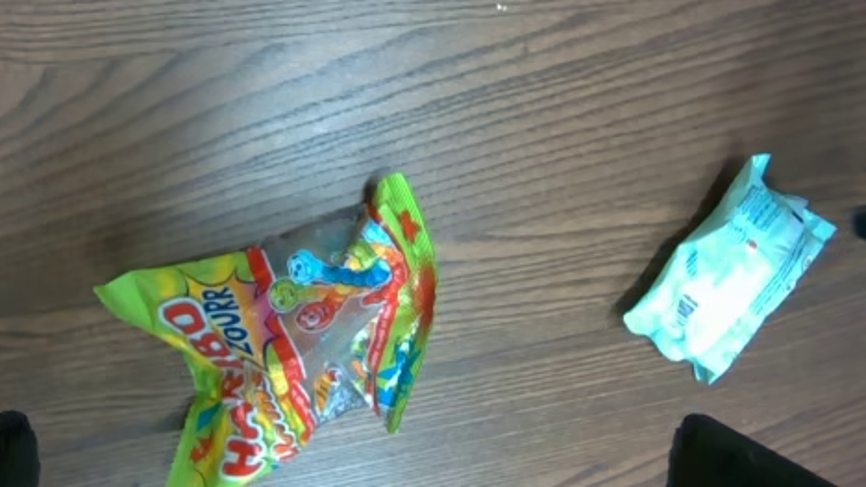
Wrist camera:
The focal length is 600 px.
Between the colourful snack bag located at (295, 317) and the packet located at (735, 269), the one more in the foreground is the colourful snack bag.
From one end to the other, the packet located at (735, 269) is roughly 4.8 inches.
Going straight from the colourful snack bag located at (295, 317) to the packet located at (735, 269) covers 10.4 inches.
